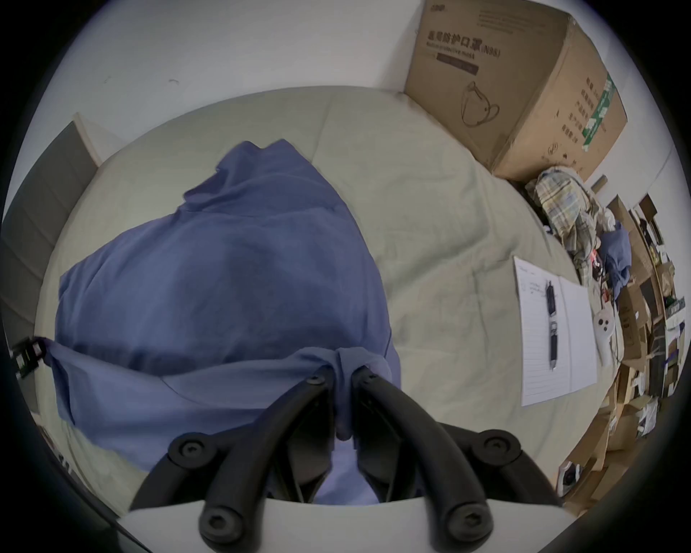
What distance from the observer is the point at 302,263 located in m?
0.20

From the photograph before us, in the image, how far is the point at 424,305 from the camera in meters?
0.20

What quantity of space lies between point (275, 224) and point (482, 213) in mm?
308

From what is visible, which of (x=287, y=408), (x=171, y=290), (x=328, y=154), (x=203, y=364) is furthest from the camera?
(x=328, y=154)

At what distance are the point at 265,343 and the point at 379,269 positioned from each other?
0.13 meters

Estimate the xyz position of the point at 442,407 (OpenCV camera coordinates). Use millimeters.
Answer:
(91, 122, 153)

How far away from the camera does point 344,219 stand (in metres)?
0.22

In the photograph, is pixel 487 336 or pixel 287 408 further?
pixel 487 336

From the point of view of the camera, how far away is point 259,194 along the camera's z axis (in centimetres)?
22.9

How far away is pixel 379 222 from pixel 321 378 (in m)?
0.20

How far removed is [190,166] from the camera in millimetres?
278

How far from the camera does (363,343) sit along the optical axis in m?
0.17

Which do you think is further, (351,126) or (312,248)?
(351,126)

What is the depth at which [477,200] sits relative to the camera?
0.940ft

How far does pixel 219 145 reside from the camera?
310mm

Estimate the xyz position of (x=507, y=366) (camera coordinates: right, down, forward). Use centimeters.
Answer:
(18.7, 10.3, 17.3)

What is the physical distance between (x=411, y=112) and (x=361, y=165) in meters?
0.39
